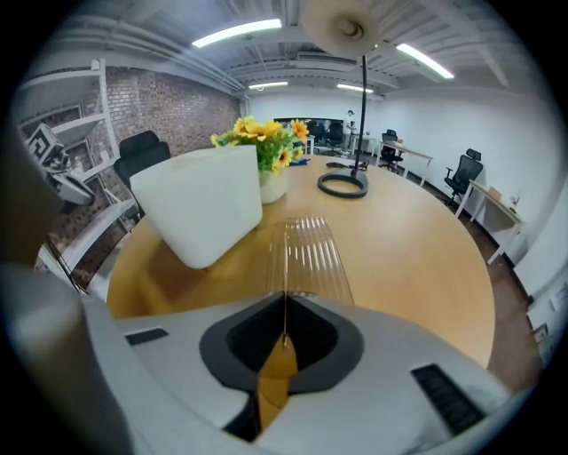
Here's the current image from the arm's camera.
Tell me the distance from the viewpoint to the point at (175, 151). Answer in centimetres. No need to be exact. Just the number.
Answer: 185
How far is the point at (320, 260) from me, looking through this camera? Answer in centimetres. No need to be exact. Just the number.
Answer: 18
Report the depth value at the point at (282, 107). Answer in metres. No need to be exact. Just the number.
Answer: 3.99
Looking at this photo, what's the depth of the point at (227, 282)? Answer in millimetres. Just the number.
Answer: 154
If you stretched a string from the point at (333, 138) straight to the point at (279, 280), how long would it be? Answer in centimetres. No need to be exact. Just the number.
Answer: 536
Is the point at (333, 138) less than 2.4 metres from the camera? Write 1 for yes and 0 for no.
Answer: 0
